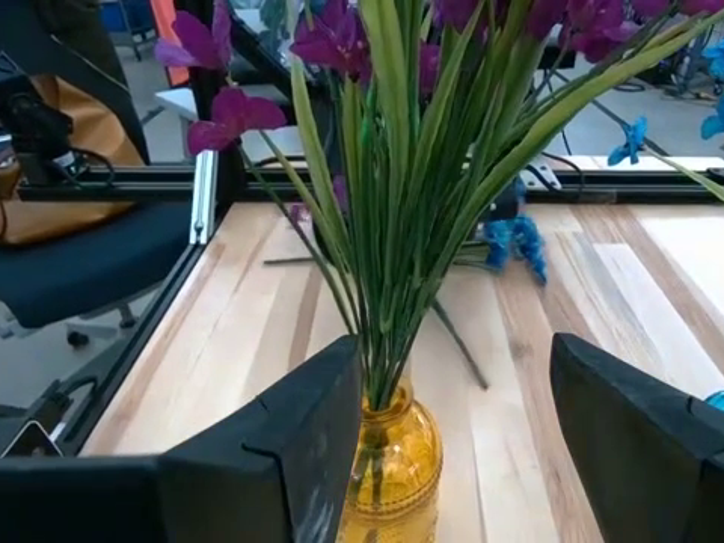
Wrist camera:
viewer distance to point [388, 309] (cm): 19.6
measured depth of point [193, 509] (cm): 4.2
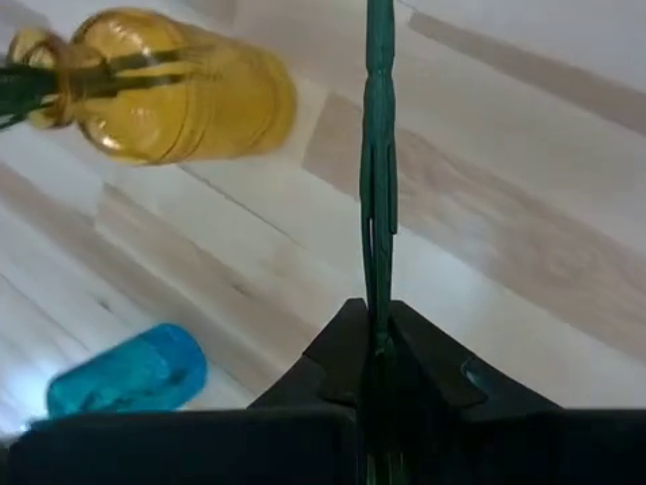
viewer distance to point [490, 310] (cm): 22.7
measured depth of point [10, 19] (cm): 34.4
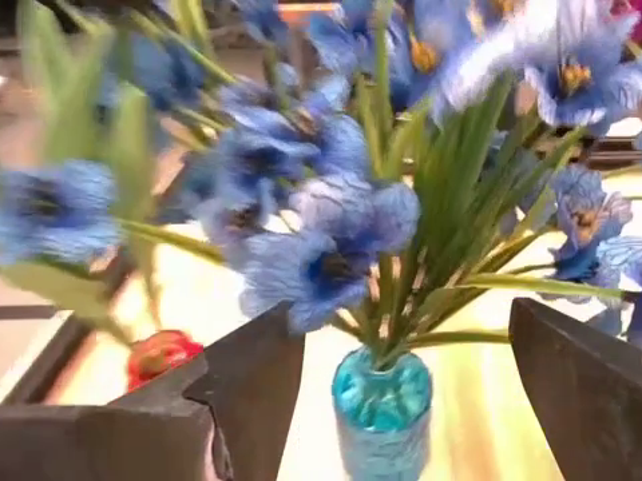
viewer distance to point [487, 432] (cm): 30.5
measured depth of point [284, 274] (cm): 11.2
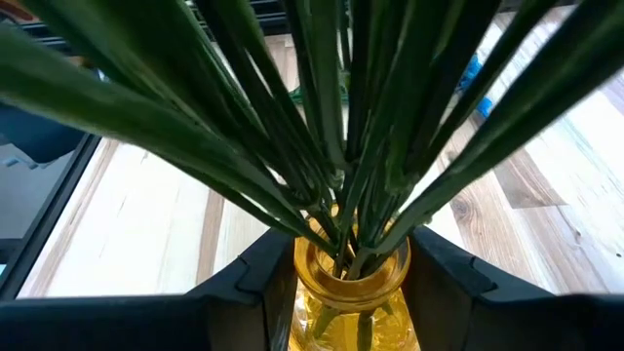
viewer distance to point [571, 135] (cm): 24.8
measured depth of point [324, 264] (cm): 9.3
